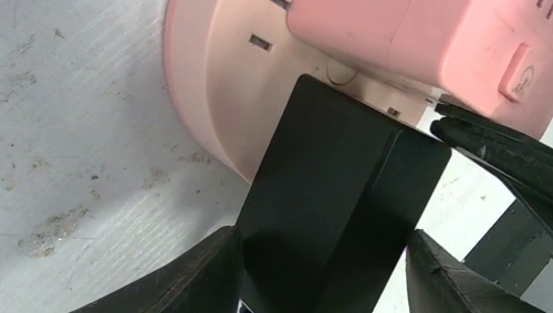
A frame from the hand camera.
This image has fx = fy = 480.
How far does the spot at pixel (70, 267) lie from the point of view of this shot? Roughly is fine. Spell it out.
Seventeen centimetres.
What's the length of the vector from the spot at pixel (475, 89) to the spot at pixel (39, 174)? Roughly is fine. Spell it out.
Thirteen centimetres.
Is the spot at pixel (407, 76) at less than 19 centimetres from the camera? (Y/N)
Y.
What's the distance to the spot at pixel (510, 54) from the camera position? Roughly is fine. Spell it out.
Eleven centimetres.
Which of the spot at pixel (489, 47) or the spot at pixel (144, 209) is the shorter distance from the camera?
The spot at pixel (489, 47).
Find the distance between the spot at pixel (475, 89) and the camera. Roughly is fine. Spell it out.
Ten centimetres.
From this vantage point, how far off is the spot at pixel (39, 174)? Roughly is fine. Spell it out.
Fifteen centimetres.
